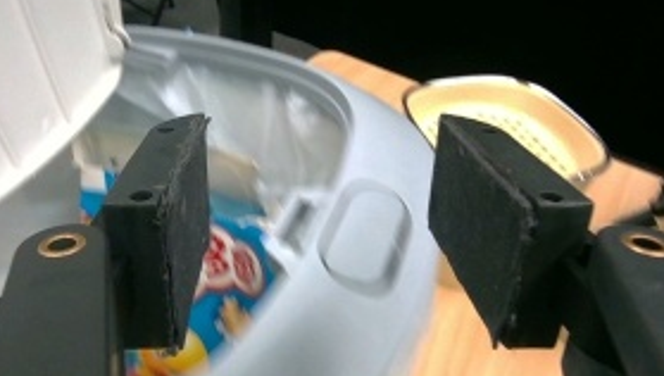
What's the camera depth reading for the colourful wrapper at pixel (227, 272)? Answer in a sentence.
From the viewpoint of this photo, the colourful wrapper at pixel (227, 272) is 10.1 inches away.
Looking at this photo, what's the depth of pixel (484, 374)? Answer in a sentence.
By my estimate, pixel (484, 374) is 15.8 inches from the camera.
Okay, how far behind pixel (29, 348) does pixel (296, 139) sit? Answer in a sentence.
Along the viewing axis, pixel (296, 139) lies beyond pixel (29, 348) by 7.2 inches.
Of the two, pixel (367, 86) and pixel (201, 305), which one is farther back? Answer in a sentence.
Ranking pixel (367, 86) and pixel (201, 305) by depth, the farther comes out as pixel (367, 86).
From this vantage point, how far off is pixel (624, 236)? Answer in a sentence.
In camera coordinates, pixel (624, 236) has a depth of 3.0 inches.
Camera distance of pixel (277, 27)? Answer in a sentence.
The image puts pixel (277, 27) at a depth of 66.9 inches.
